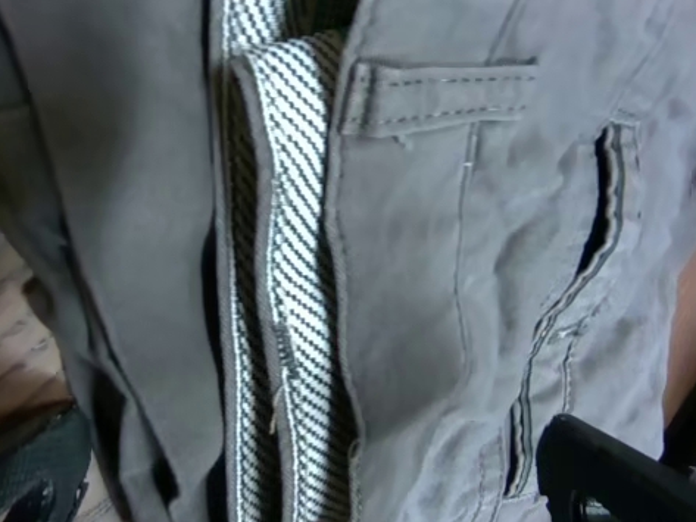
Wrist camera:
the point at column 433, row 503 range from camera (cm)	14.9
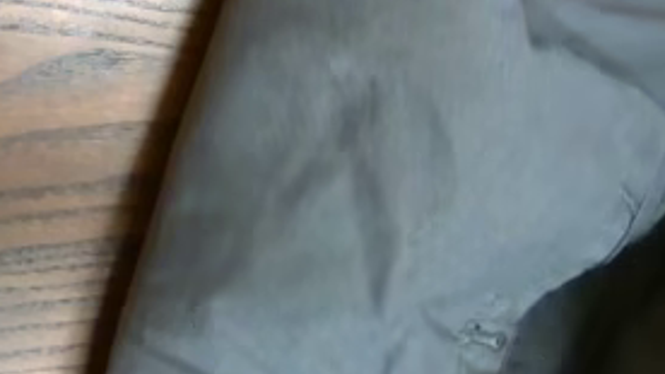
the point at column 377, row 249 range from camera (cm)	22.4
